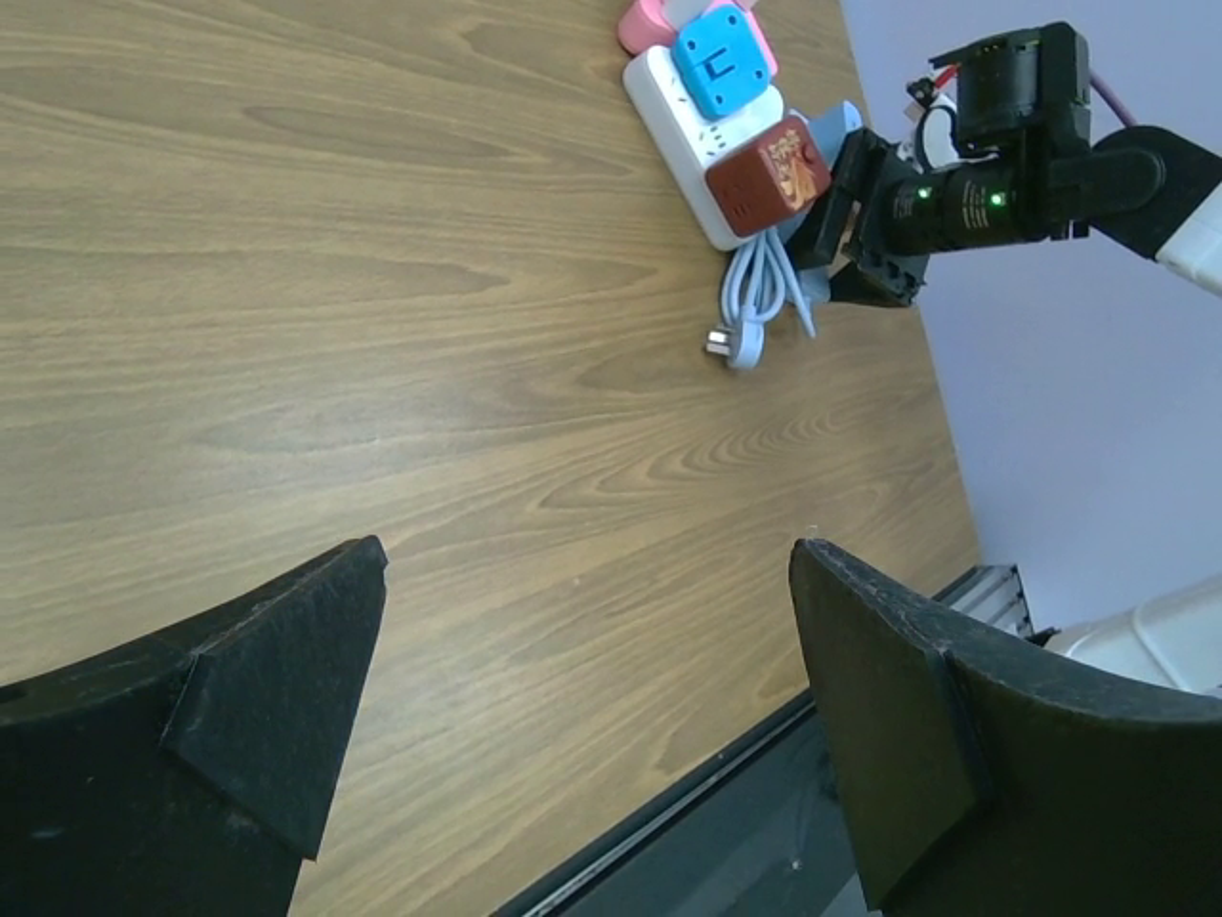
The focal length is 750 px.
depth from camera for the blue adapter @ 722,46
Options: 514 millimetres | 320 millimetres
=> 514 millimetres
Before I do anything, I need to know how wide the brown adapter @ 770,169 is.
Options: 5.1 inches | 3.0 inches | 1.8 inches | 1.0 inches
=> 3.0 inches
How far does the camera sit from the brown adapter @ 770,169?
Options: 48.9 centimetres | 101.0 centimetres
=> 48.9 centimetres
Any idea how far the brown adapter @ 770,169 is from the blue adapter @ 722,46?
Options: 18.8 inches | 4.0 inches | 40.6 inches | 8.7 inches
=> 4.0 inches
